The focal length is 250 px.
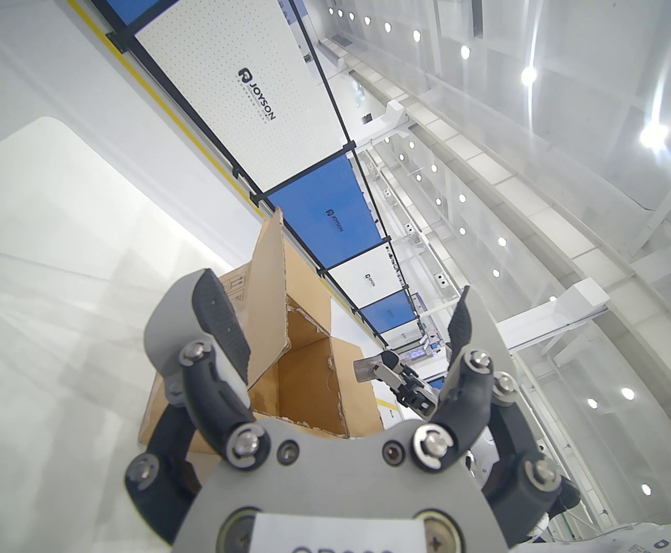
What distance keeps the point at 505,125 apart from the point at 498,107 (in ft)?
1.219

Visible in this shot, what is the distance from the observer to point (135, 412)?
0.304m

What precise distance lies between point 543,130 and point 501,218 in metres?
1.910

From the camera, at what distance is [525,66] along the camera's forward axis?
368.9 centimetres

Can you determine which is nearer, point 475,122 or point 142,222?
point 142,222

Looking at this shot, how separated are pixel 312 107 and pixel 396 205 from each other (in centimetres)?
565.9

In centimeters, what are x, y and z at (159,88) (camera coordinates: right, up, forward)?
(-132.6, 137.1, 171.0)

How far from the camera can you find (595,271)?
160.79 inches

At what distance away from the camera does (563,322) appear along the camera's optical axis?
4.532 m

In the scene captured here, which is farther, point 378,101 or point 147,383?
point 378,101

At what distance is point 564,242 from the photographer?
437.6cm

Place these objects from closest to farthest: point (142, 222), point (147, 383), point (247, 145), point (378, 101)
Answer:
point (147, 383) < point (142, 222) < point (247, 145) < point (378, 101)

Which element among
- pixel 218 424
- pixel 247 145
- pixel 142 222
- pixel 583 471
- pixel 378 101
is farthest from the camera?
pixel 378 101

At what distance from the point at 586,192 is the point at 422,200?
4149mm

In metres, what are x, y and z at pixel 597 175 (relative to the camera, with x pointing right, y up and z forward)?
(3.975, 1.569, 3.551)

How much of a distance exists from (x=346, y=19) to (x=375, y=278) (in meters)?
8.529

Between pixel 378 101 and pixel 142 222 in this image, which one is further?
pixel 378 101

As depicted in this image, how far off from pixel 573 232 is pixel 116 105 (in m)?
6.346

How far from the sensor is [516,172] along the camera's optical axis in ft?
16.605

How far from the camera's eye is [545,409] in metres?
5.639

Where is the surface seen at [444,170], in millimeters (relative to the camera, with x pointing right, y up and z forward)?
(2760, 2831, 6613)

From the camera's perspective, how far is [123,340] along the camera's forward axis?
0.329 m

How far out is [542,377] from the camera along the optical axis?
5851 mm
